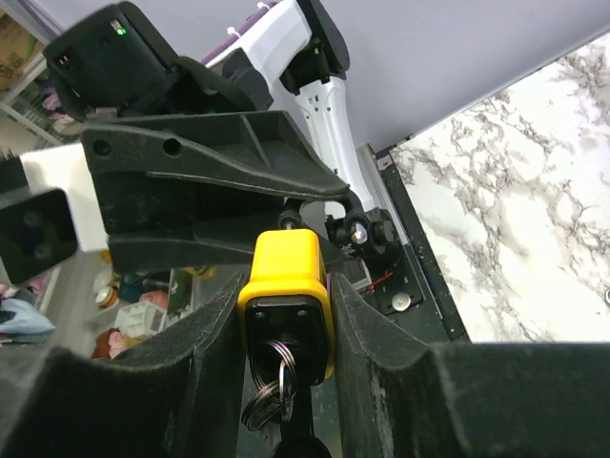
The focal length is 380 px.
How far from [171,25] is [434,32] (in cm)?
44.6

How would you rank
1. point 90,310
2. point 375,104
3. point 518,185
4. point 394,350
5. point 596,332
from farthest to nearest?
point 90,310 > point 375,104 > point 518,185 > point 596,332 > point 394,350

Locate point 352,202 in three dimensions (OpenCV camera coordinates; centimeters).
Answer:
(6.2, -4.0, 52.5)

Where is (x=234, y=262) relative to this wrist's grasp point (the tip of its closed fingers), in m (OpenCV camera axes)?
(-0.029, -0.004, 0.034)

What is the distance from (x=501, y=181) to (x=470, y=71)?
25.6cm

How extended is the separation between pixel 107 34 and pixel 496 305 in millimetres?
527

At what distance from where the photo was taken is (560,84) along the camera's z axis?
2.089 ft

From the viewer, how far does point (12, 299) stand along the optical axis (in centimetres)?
160.4

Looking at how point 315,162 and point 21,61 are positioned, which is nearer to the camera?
point 315,162

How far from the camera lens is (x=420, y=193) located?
2.233 feet

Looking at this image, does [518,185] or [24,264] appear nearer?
[24,264]

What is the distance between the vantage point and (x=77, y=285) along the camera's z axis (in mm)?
2367

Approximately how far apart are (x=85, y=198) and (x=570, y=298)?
53.7 cm

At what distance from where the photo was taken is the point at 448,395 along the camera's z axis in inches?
1.53

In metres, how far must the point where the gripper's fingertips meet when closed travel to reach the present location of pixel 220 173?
0.06

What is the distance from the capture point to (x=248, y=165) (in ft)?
0.54

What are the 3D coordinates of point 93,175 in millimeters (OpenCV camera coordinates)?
(-104, -27, 181)

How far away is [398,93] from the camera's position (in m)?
0.74

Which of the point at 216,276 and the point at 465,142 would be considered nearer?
the point at 465,142

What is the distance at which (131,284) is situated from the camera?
2.13 metres

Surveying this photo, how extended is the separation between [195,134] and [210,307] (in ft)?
0.37

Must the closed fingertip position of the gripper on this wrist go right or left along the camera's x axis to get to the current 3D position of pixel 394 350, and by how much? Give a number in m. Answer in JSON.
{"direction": "right", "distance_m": 0.023}

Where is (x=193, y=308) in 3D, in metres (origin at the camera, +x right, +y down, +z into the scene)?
(-0.258, 0.176, 0.848)

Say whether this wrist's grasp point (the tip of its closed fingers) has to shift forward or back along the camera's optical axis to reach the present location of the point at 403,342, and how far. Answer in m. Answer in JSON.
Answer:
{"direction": "back", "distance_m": 0.069}

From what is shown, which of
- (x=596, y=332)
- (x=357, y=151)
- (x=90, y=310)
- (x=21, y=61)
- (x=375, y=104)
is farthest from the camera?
(x=90, y=310)

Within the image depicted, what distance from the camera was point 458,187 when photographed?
642 mm

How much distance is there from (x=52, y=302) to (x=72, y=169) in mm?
2470
